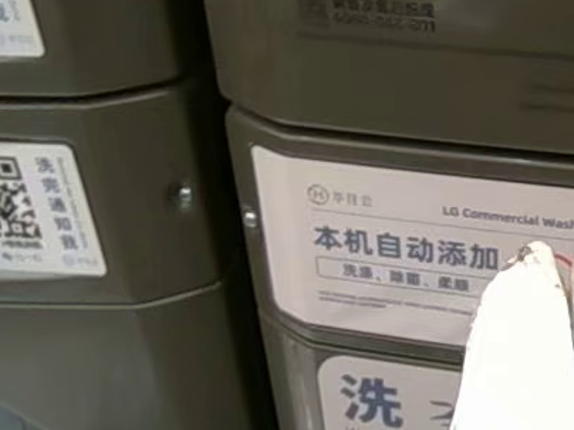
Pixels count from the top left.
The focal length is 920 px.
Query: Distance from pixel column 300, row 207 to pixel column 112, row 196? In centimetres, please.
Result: 11.9 centimetres
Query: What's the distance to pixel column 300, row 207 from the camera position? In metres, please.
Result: The depth is 0.495 metres.
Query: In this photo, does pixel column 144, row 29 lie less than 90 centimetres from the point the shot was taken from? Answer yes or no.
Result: Yes.
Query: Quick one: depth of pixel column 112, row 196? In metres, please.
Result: Depth: 0.556 metres.
